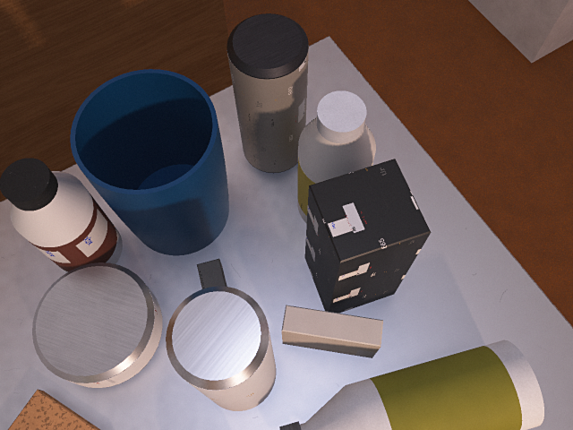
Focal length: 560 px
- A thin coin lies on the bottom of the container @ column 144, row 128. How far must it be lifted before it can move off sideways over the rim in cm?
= 11
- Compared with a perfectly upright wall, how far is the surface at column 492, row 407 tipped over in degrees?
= 70
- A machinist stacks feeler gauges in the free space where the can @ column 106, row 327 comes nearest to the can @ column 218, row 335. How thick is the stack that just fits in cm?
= 4
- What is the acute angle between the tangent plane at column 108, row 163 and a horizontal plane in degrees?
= 88
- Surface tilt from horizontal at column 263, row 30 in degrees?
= 0
